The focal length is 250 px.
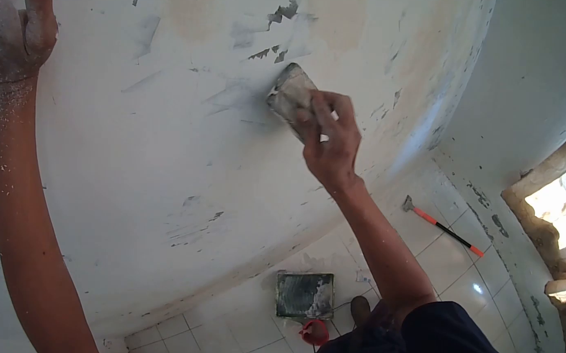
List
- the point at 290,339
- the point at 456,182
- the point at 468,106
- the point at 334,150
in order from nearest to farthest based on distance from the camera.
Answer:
the point at 334,150, the point at 468,106, the point at 290,339, the point at 456,182

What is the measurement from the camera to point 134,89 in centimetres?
21.8

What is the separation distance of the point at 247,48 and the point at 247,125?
0.423 feet

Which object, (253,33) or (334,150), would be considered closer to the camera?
(253,33)

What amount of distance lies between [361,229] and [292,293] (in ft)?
3.796

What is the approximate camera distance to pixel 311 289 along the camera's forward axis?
1344 millimetres

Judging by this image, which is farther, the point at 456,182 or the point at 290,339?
the point at 456,182

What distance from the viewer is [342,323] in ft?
4.028

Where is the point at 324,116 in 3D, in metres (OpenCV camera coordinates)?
(0.053, -0.076, 0.312)

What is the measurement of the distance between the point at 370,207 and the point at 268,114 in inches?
8.04

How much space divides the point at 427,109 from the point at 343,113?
636mm

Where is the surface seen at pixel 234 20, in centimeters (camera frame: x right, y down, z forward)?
(-4.9, -16.3, 22.2)

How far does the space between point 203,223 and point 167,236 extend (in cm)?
9.0

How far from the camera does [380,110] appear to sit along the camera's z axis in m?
0.569

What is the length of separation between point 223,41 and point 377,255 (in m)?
0.357

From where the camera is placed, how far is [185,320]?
1.446 m

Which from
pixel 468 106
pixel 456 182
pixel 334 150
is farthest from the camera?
pixel 456 182

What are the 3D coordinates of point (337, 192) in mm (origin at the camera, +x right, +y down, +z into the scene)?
(77, 23, 351)

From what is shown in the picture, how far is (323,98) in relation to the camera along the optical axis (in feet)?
1.030

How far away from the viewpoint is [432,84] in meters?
0.621

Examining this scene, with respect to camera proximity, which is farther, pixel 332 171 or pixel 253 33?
pixel 332 171

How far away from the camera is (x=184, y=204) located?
1.432 ft

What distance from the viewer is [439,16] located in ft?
1.215
